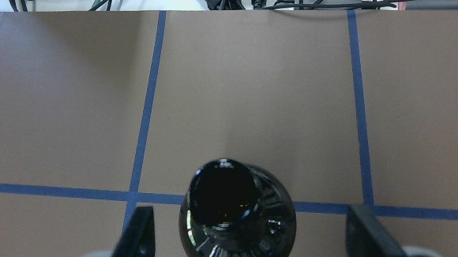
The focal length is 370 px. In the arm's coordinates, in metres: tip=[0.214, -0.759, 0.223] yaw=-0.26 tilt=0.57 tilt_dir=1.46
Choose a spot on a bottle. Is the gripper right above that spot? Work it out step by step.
Bottle: at (238, 223)
Spot straight below the gripper: (248, 218)
Gap right in the image ≈ -0.003 m
Gap up in the image ≈ -0.005 m
Image right, in the arm's axes = (cos(yaw), sin(yaw)) = (cos(-0.26), sin(-0.26)) = (0.966, -0.257)
Image up, in the arm's axes = (-sin(yaw), cos(yaw)) = (0.257, 0.966)
Move = gap right · image right + gap up · image up = -0.003 · (0.966, -0.257) + (-0.005) · (0.257, 0.966) = (-0.004, -0.004) m
Goal = tip + move = (0.214, -0.759) + (-0.004, -0.004) = (0.210, -0.763) m
Distance to move = √((-0.004)² + (-0.004)²) = 0.006 m
Lined up (within 0.02 m)? 0.006 < 0.02, so yes
